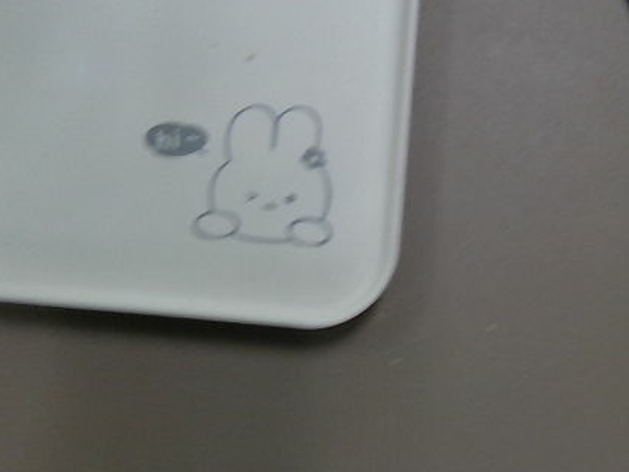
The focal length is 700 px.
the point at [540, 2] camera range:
32.3 centimeters.
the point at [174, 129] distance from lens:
31.8 centimeters.
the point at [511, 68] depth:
31.7 centimeters.
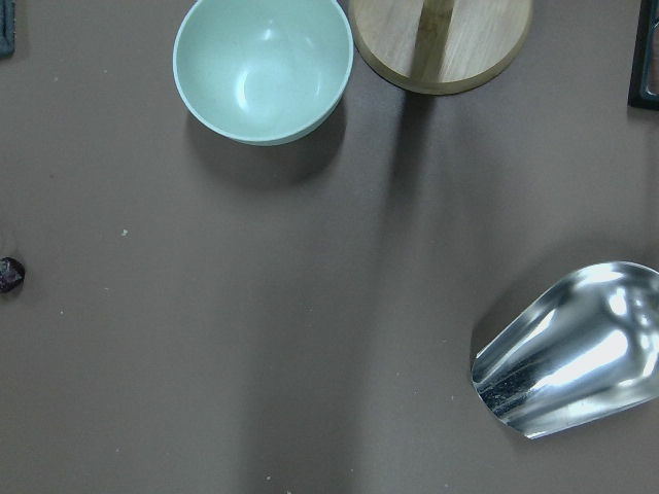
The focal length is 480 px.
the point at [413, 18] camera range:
38.9 centimeters.
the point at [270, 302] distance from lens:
38.0 centimeters.
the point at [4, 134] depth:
42.1 centimeters.
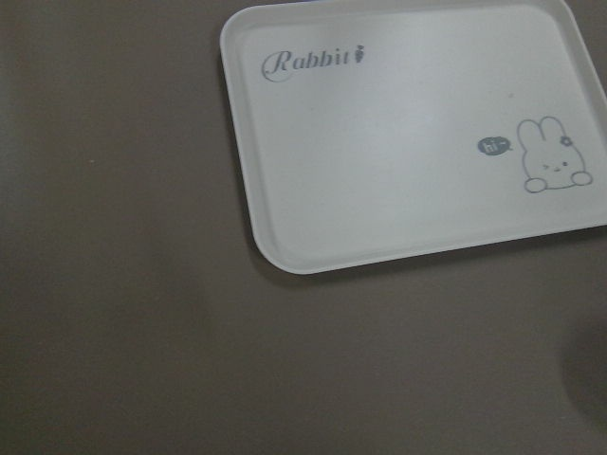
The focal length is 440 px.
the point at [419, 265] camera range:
32.6 centimeters.
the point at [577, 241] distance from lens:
34.2 centimeters.
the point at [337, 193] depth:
33.3 centimeters.
